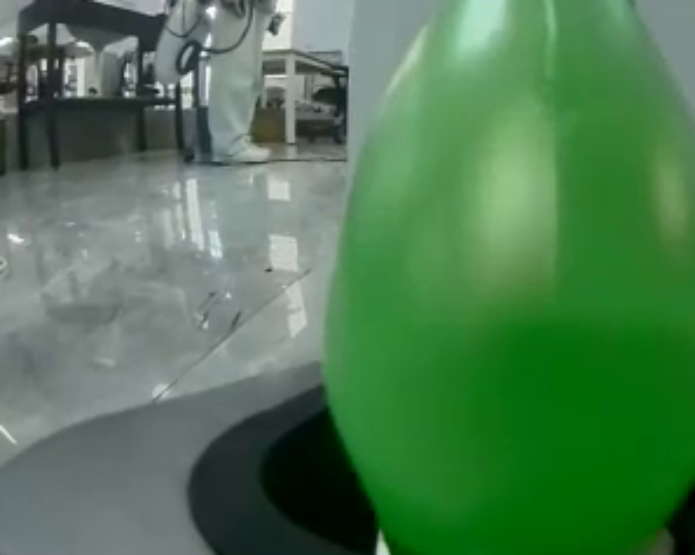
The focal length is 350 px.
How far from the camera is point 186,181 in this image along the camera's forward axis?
1.42m

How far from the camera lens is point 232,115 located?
5.358 ft

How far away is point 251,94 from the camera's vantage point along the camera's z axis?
1636 mm

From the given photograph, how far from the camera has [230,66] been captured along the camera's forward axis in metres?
1.53

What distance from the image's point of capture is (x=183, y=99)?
8.429ft

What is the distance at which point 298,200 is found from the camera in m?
1.04

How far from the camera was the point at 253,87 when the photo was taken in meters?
1.63

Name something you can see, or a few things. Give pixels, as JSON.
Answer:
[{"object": "green bottle", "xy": [530, 326]}]
